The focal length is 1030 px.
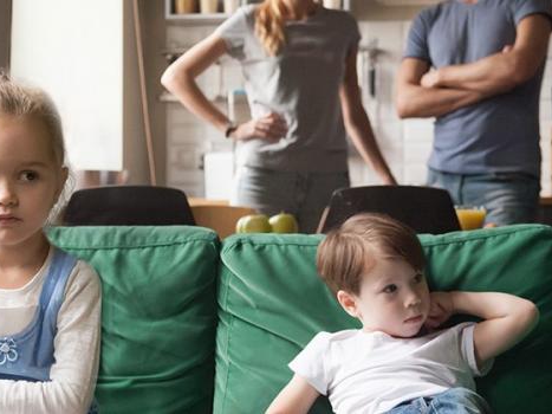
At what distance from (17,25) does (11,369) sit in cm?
324

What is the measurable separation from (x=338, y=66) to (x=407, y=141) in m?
2.44

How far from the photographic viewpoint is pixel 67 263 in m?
1.65

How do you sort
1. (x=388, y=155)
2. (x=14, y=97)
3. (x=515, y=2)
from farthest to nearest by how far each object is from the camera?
1. (x=388, y=155)
2. (x=515, y=2)
3. (x=14, y=97)

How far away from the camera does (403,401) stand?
62.9 inches

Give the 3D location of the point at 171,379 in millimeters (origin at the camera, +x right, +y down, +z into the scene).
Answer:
(-178, 294, 1758)

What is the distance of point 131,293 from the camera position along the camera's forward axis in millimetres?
1773

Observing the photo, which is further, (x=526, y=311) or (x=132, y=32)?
(x=132, y=32)

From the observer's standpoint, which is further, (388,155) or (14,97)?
(388,155)

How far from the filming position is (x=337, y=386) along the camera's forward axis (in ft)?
5.43

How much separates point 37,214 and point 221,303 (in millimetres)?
410

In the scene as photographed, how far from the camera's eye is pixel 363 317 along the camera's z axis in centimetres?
167

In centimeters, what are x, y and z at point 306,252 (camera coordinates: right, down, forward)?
(5, 8, 179)

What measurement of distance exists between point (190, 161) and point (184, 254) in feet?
12.1

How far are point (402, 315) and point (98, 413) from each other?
0.52 m

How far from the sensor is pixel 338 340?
1687 millimetres

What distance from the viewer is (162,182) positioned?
18.2 feet

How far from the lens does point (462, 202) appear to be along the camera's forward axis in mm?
2899

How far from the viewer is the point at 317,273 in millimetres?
1759

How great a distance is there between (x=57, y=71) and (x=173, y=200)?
2.60m

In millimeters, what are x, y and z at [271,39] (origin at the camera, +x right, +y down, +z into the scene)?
(-13, -454, 2784)

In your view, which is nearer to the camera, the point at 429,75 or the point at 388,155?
the point at 429,75

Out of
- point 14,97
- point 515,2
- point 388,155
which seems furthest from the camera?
point 388,155
